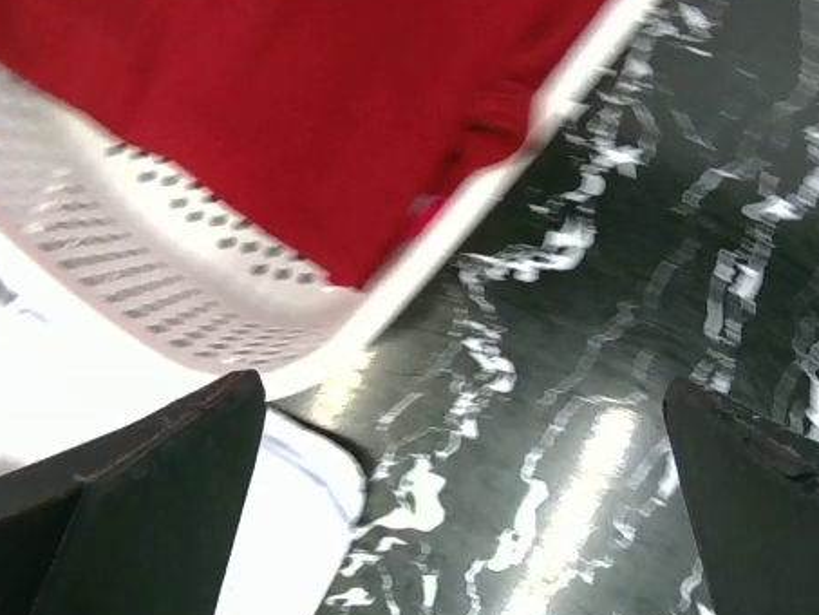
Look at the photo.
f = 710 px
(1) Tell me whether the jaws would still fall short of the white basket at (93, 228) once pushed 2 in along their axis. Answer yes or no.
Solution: Yes.
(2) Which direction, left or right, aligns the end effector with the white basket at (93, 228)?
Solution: left
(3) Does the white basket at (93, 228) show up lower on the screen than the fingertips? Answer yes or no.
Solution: No.
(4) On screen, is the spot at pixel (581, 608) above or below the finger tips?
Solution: Below.
